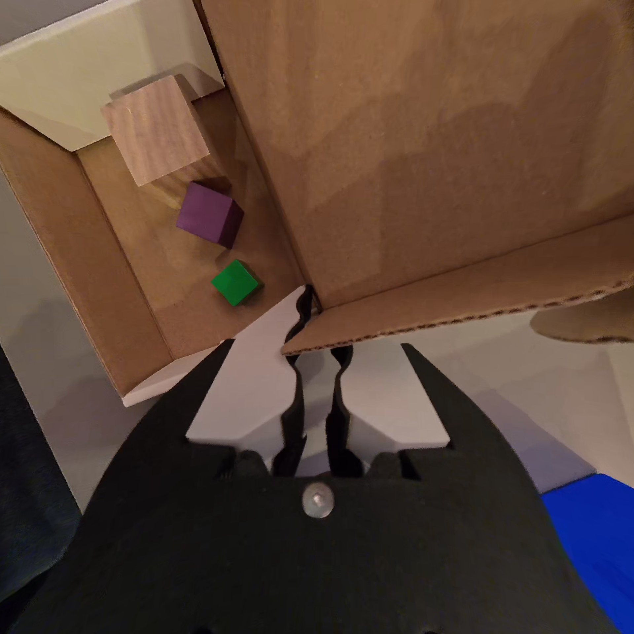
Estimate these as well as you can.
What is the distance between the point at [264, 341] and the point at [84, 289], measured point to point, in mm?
It's about 104 mm.

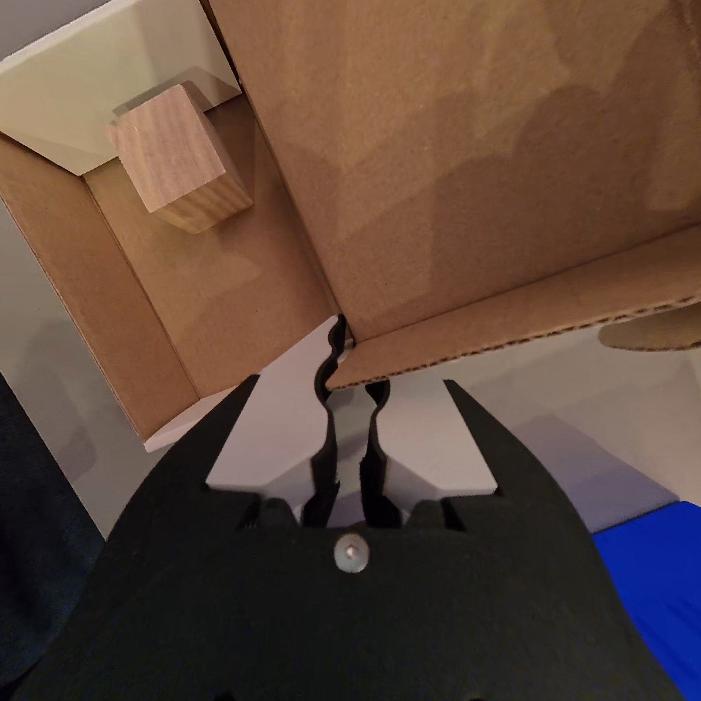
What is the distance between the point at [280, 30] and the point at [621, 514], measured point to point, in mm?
It's about 310 mm.

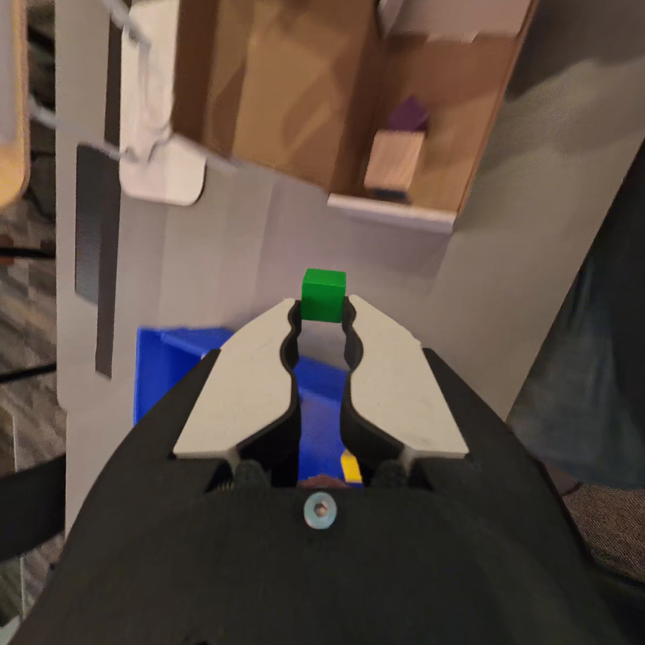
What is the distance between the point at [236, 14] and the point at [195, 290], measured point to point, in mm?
It's about 286 mm.

